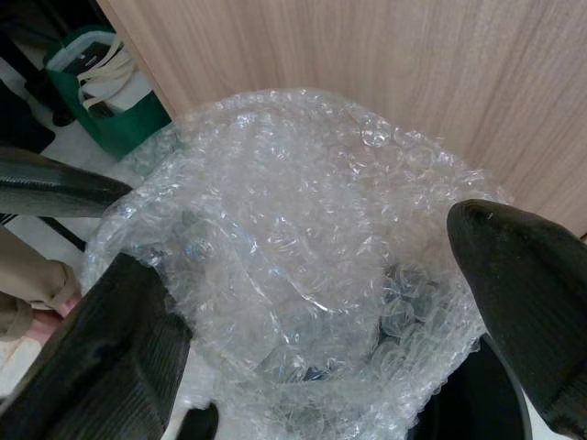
what depth is the bubble wrap at (303, 247) at
I need it in centimetres. Number only.
10.3
Is pixel (294, 241) farther from the camera than pixel (470, 103), or is it the other way around?
pixel (470, 103)
Which is at a greater distance from the camera, pixel (510, 164) or pixel (317, 200)?
pixel (510, 164)
Quick one: depth of pixel (338, 209), in centimetres? Number only.
11.2
